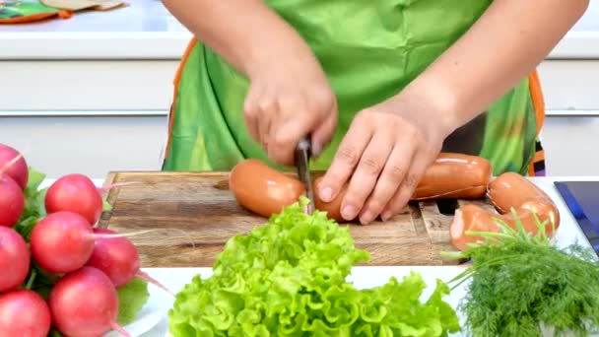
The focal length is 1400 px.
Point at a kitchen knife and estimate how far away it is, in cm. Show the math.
Pixel: (305, 169)
Edge pixels: (301, 139), (310, 213)
Size in pixels = √((310 - 301)² + (213 - 139)²) = 75 px
Physical size ≈ 7.1 cm
Depth = focal length · physical size / size in pixels = 1400 · 7.1 / 75 = 132.5 cm
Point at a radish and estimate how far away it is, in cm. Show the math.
Pixel: (117, 259)
Edge pixels: (94, 233), (171, 294)
Size in pixels = √((171 - 94)² + (294 - 233)²) = 98 px
Physical size ≈ 7.8 cm
Depth = focal length · physical size / size in pixels = 1400 · 7.8 / 98 = 111.4 cm
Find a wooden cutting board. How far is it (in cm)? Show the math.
Pixel: (223, 219)
Edge pixels: (104, 213), (489, 204)
Size in pixels = √((489 - 104)² + (213 - 204)²) = 385 px
Physical size ≈ 36.8 cm
Depth = focal length · physical size / size in pixels = 1400 · 36.8 / 385 = 133.8 cm
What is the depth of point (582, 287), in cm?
102.1
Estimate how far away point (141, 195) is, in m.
1.392
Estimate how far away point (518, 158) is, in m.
1.523
